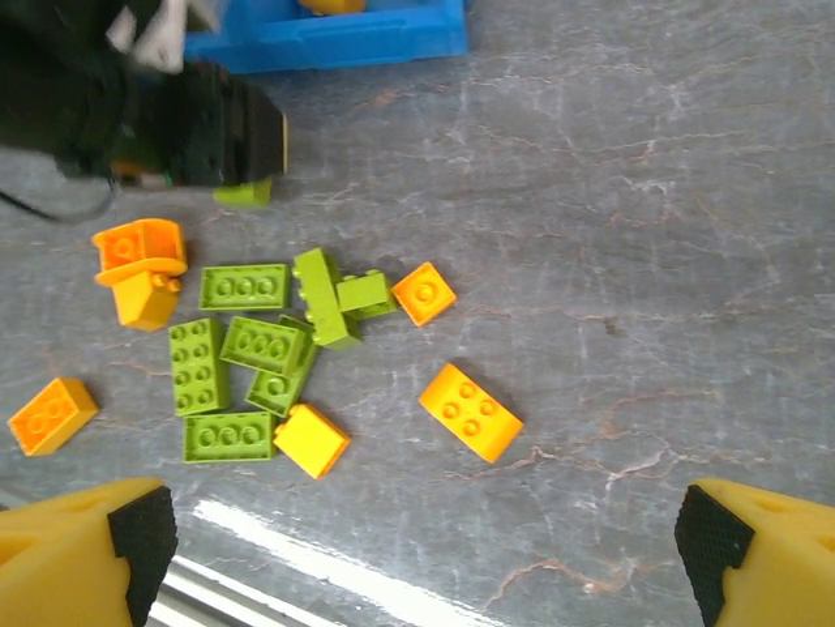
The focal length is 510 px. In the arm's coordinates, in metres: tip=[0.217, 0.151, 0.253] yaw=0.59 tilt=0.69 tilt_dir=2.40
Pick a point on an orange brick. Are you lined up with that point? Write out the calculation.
Orange brick: pixel (65, 405)
Spot straight below the gripper: (495, 445)
Offset right in the picture ≈ -0.304 m
Offset up in the picture ≈ 0.023 m
Picture right, in the arm's axes = (cos(yaw), sin(yaw)) = (cos(0.59), sin(0.59)) = (0.831, 0.556)
Picture up, in the arm's axes = (-sin(yaw), cos(yaw)) = (-0.556, 0.831)
Move = offset right × picture right + offset up × picture up = -0.304 × (0.831, 0.556) + 0.023 × (-0.556, 0.831) = (-0.265, -0.150) m
New position = tip + move = (0.217, 0.151) + (-0.265, -0.150) = (-0.048, 0.001) m
Length of the move = √((-0.265)² + (-0.150)²) = 0.305 m
Lined up (within 0.02 m)? 0.305 ≥ 0.02, so no
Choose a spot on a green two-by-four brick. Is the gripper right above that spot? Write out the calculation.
Green two-by-four brick: pixel (213, 436)
Spot straight below the gripper: (495, 445)
Offset right in the picture ≈ -0.191 m
Offset up in the picture ≈ 0.003 m
Picture right, in the arm's axes = (cos(yaw), sin(yaw)) = (cos(0.59), sin(0.59)) = (0.831, 0.556)
Picture up, in the arm's axes = (-sin(yaw), cos(yaw)) = (-0.556, 0.831)
Move = offset right × picture right + offset up × picture up = -0.191 × (0.831, 0.556) + 0.003 × (-0.556, 0.831) = (-0.160, -0.104) m
New position = tip + move = (0.217, 0.151) + (-0.160, -0.104) = (0.057, 0.047) m
Length of the move = √((-0.160)² + (-0.104)²) = 0.191 m
Lined up (within 0.02 m)? 0.191 ≥ 0.02, so no
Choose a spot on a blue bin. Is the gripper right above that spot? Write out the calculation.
Blue bin: pixel (268, 35)
Spot straight below the gripper: (495, 445)
Offset right in the picture ≈ -0.145 m
Offset up in the picture ≈ 0.272 m
Picture right, in the arm's axes = (cos(yaw), sin(yaw)) = (cos(0.59), sin(0.59)) = (0.831, 0.556)
Picture up, in the arm's axes = (-sin(yaw), cos(yaw)) = (-0.556, 0.831)
Move = offset right × picture right + offset up × picture up = -0.145 × (0.831, 0.556) + 0.272 × (-0.556, 0.831) = (-0.272, 0.145) m
New position = tip + move = (0.217, 0.151) + (-0.272, 0.145) = (-0.055, 0.296) m
Length of the move = √((-0.272)² + 0.145²) = 0.308 m
Lined up (within 0.02 m)? 0.308 ≥ 0.02, so no
